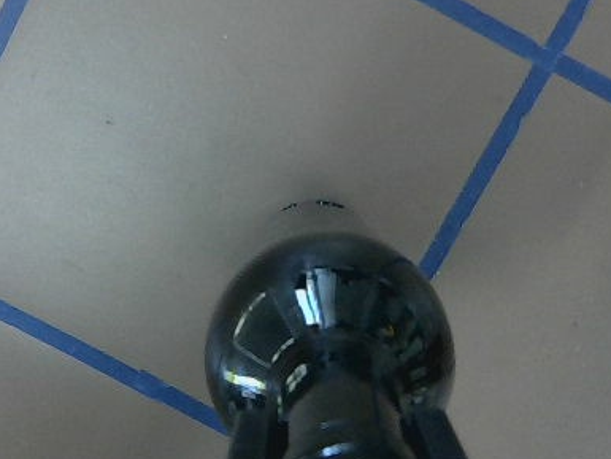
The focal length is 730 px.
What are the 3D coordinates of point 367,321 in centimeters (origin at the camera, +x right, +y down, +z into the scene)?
(1.6, 2.4, 19.8)

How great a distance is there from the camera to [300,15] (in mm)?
350

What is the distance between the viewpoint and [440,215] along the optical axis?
365 mm

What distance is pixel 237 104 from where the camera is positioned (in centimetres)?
35.8

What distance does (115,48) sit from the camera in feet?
1.16

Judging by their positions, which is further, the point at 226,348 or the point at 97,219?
the point at 97,219

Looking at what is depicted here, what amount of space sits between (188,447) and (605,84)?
0.28 metres

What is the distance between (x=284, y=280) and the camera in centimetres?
20.9

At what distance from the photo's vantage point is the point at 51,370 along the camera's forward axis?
38.1cm

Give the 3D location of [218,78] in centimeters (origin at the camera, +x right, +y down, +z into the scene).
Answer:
(-4.3, -7.4, 35.6)

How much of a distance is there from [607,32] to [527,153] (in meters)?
0.07

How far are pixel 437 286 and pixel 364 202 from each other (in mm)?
56

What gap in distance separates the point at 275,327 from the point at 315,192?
0.556 ft

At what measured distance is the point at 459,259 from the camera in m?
0.37

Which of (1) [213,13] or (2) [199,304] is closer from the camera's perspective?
(1) [213,13]

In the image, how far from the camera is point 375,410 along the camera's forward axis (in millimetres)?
150

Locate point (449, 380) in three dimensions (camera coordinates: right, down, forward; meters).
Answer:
(0.042, 0.043, 0.217)

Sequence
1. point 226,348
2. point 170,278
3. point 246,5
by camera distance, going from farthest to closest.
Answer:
point 170,278 > point 246,5 > point 226,348

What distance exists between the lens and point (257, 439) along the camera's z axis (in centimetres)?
14.6

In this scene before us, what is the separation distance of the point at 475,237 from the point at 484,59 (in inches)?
3.42

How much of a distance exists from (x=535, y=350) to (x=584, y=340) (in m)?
0.03

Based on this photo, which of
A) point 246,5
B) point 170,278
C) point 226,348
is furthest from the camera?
point 170,278

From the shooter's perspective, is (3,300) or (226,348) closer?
(226,348)
